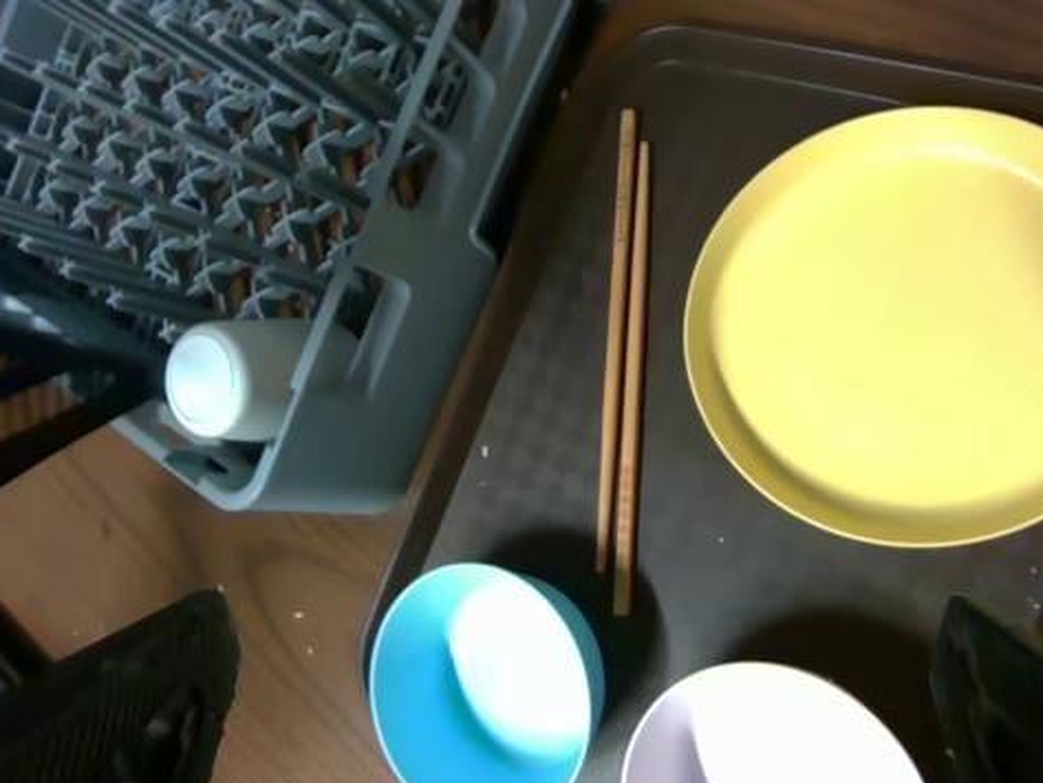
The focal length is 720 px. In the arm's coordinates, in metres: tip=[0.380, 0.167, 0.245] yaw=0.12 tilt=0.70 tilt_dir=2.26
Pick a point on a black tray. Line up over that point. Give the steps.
Black tray: at (761, 587)
Going straight down, the gripper lands at: (807, 546)
Offset right in the picture ≈ -0.020 m
Offset up in the picture ≈ -0.019 m
Picture right, in the arm's axes = (cos(yaw), sin(yaw)) = (cos(0.12), sin(0.12)) = (0.993, 0.120)
Picture up, in the arm's axes = (-sin(yaw), cos(yaw)) = (-0.120, 0.993)
Move = offset right · picture right + offset up · picture up = -0.020 · (0.993, 0.120) + (-0.019) · (-0.120, 0.993) = (-0.018, -0.021) m
Target = tip + move = (0.380, 0.167) + (-0.018, -0.021) = (0.362, 0.146) m
Distance to move = √((-0.018)² + (-0.021)²) = 0.028 m
Lined up before the move (within 0.02 m)? 0.028 ≥ 0.02, so no
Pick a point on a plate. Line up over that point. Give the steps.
Plate: at (931, 318)
Going straight down, the gripper lands at: (807, 546)
Offset right in the picture ≈ 0.056 m
Offset up in the picture ≈ 0.099 m
Picture right, in the arm's axes = (cos(yaw), sin(yaw)) = (cos(0.12), sin(0.12)) = (0.993, 0.120)
Picture up, in the arm's axes = (-sin(yaw), cos(yaw)) = (-0.120, 0.993)
Move = offset right · picture right + offset up · picture up = 0.056 · (0.993, 0.120) + 0.099 · (-0.120, 0.993) = (0.044, 0.105) m
Target = tip + move = (0.380, 0.167) + (0.044, 0.105) = (0.424, 0.272) m
Distance to move = √(0.044² + 0.105²) = 0.114 m
Lined up before the move (within 0.02 m)? 0.114 ≥ 0.02, so no
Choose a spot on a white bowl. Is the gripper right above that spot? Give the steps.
White bowl: at (755, 728)
Going straight down, the gripper lands at: (807, 546)
Offset right in the picture ≈ -0.022 m
Offset up in the picture ≈ -0.078 m
Picture right, in the arm's axes = (cos(yaw), sin(yaw)) = (cos(0.12), sin(0.12)) = (0.993, 0.120)
Picture up, in the arm's axes = (-sin(yaw), cos(yaw)) = (-0.120, 0.993)
Move = offset right · picture right + offset up · picture up = -0.022 · (0.993, 0.120) + (-0.078) · (-0.120, 0.993) = (-0.012, -0.080) m
Target = tip + move = (0.380, 0.167) + (-0.012, -0.080) = (0.368, 0.087) m
Distance to move = √((-0.012)² + (-0.080)²) = 0.081 m
Lined up (within 0.02 m)? 0.081 ≥ 0.02, so no
